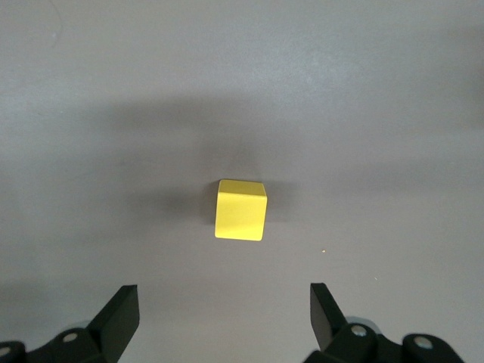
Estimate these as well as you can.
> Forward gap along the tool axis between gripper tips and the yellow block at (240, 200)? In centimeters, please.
Estimated 12.9 cm.
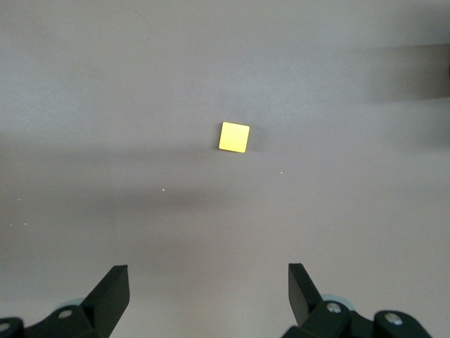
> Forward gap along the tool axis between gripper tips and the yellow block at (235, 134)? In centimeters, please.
Estimated 34.8 cm.
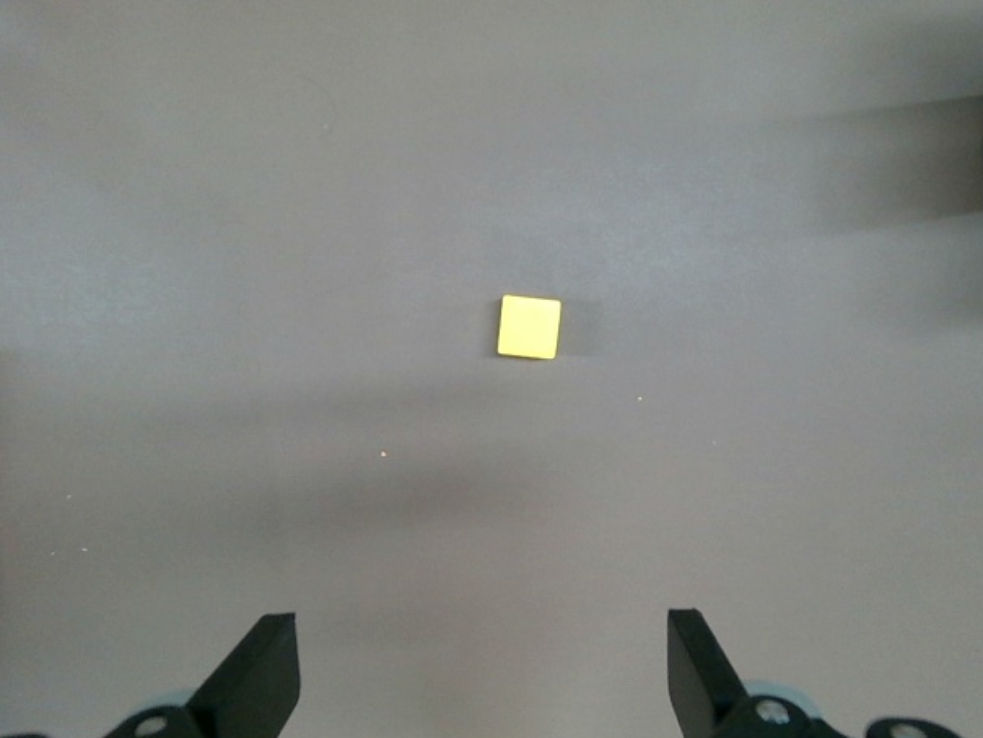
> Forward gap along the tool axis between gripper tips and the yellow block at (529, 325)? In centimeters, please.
Estimated 38.1 cm.
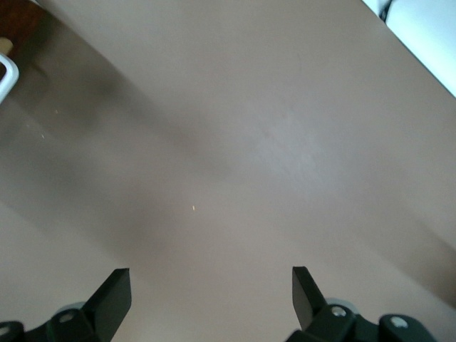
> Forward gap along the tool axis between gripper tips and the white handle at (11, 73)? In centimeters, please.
Estimated 22.2 cm.
